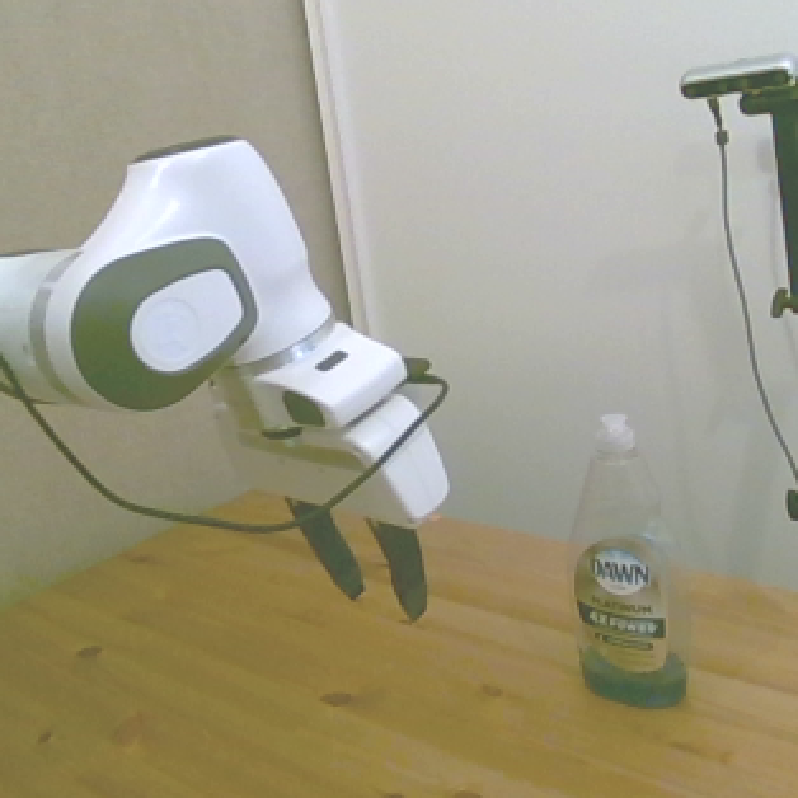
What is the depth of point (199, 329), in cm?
54.4
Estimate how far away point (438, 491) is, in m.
0.613
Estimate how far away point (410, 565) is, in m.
0.669
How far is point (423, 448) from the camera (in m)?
0.606
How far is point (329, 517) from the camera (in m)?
0.730
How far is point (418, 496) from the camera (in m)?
0.603
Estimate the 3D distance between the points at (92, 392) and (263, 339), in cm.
11.0
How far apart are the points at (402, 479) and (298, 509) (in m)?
0.153
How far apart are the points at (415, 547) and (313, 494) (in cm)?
7.7
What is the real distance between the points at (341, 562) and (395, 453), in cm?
18.0
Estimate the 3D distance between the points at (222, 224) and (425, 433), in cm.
17.3
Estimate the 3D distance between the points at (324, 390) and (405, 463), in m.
0.066
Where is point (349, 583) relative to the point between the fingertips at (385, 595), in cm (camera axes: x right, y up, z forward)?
-2.7, 0.4, 2.3
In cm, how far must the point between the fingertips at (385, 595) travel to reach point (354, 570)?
3.8
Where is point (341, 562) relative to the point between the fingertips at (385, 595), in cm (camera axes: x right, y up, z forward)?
-3.3, 2.1, 1.7
